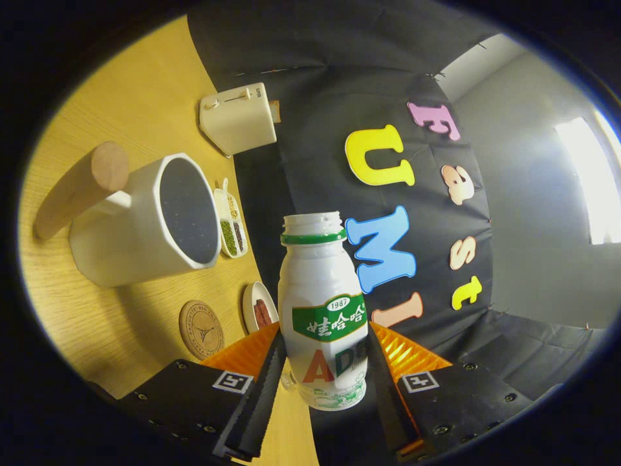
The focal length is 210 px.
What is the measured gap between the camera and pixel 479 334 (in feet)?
2.394

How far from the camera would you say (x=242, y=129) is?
462 mm

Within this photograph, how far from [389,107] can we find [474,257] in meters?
1.095

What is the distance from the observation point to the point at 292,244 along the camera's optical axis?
0.360 feet

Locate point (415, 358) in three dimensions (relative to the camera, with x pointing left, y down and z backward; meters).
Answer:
(-0.053, 0.075, -0.082)

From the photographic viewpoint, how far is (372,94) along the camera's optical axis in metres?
0.871

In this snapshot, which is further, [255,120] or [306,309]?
[255,120]

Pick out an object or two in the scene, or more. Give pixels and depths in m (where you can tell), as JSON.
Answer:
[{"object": "narrow white tray", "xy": [231, 223], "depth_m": 0.519}, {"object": "white cup", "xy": [152, 223]}, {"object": "round cork coaster", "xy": [202, 329], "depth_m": 0.229}, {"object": "white toaster", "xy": [238, 118], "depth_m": 0.419}, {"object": "small white dish", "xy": [259, 307], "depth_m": 0.440}, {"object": "wooden table", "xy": [104, 116]}]

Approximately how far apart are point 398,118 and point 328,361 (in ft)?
3.909

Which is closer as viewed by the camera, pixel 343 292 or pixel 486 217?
pixel 343 292

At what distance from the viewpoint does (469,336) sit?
766mm

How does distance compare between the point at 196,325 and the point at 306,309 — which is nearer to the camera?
the point at 306,309

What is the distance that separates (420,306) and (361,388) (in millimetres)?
1040

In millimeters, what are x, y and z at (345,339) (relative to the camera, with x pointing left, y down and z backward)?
(-19, 69, -104)

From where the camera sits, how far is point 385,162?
0.890 metres

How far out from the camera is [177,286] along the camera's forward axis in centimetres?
22.7

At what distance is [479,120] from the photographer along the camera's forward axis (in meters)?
1.133

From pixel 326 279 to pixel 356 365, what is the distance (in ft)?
0.235
